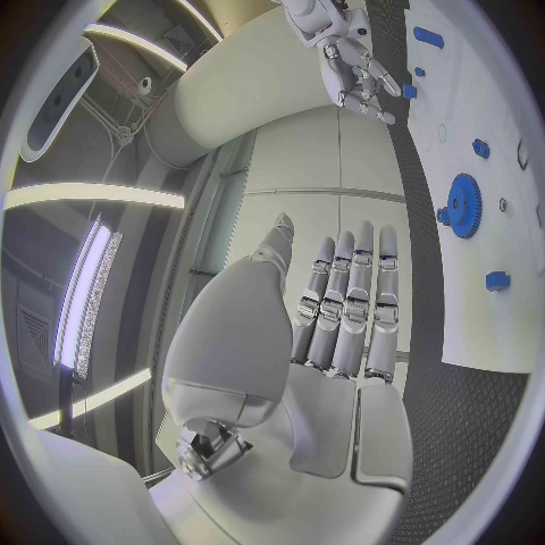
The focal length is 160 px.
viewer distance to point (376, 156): 0.911 metres.
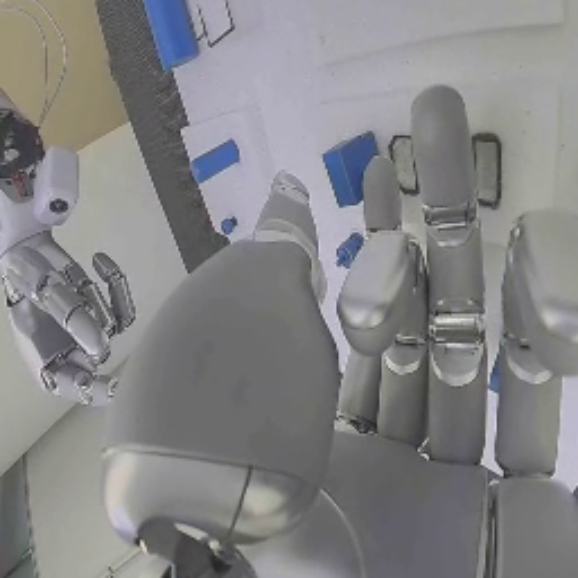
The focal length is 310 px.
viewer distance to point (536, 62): 0.063 metres.
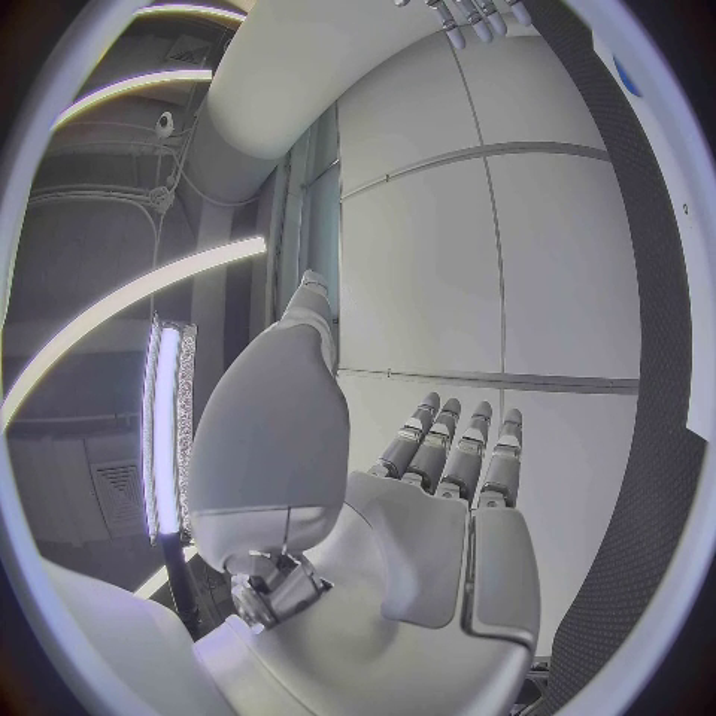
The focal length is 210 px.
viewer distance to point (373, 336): 1.087 metres.
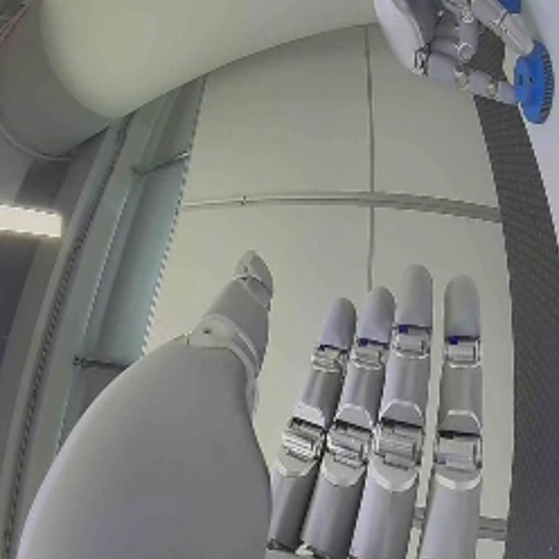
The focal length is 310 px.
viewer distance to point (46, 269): 1.572 metres.
